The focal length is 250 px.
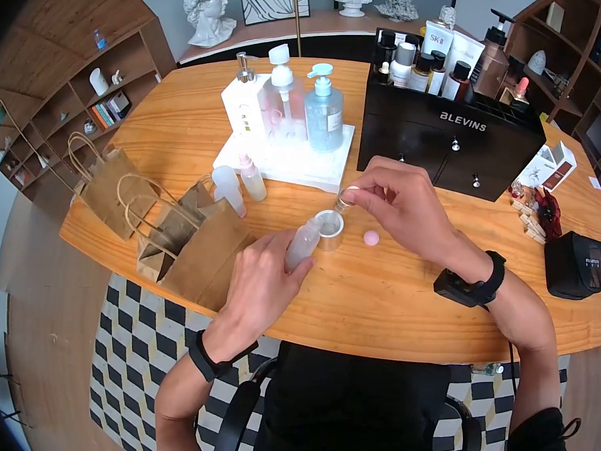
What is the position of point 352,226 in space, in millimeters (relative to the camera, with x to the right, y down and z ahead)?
(84, 1, 391)

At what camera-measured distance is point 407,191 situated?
217mm

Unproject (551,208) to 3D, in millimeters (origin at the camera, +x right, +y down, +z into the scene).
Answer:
(527, -38, 311)

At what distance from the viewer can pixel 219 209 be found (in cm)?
25.8

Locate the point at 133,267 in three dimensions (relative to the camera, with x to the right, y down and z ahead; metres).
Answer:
(-0.321, 0.078, 0.387)

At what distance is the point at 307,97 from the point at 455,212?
330 mm

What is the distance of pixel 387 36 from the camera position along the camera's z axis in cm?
28.2

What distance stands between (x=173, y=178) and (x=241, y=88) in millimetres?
250

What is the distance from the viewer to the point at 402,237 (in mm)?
235

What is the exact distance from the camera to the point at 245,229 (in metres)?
0.314

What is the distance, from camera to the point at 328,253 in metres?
0.377

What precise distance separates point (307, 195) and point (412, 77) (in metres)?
0.259

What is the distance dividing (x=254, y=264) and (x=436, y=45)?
1.283 ft

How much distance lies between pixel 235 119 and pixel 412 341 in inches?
19.00

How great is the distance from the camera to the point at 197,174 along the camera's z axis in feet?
1.590

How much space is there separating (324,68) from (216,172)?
0.236 m

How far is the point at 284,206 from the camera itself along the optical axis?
424 mm

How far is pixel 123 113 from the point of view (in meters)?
1.498
